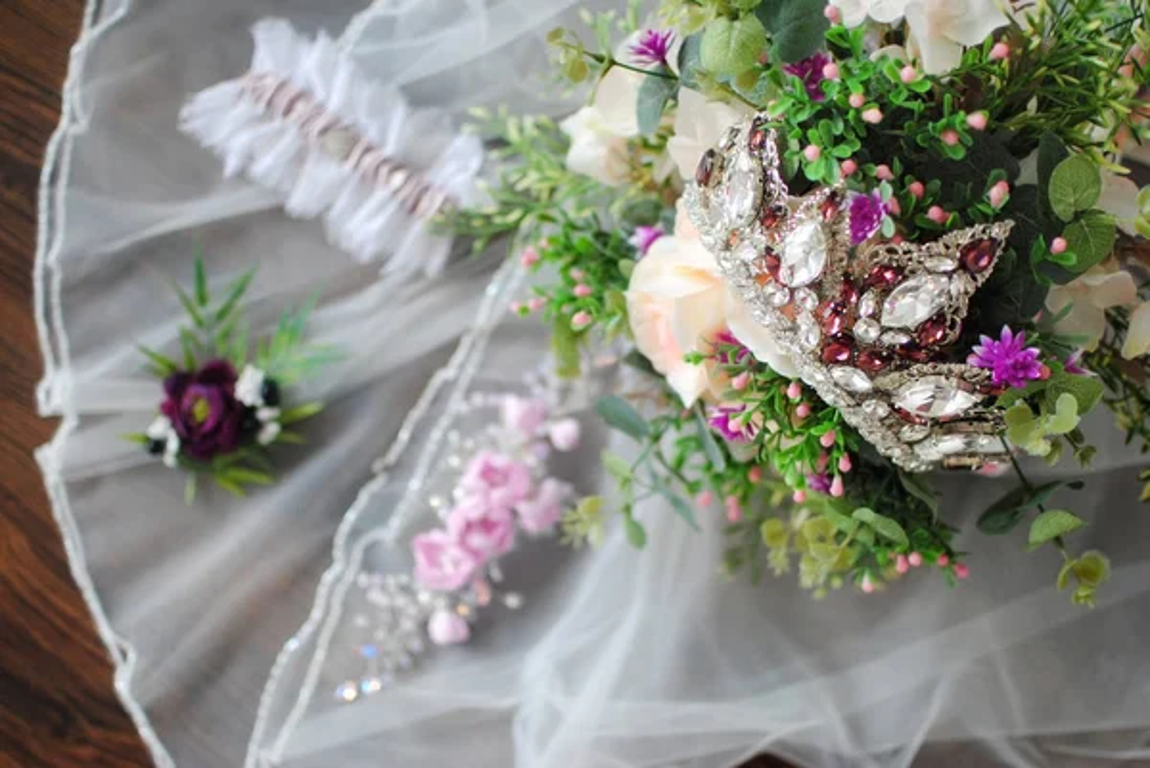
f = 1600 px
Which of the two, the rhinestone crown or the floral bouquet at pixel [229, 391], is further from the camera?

The floral bouquet is more distant.

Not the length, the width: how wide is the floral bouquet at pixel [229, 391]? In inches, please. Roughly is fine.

roughly 3in

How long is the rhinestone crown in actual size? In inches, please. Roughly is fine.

Roughly 6in at its longest.

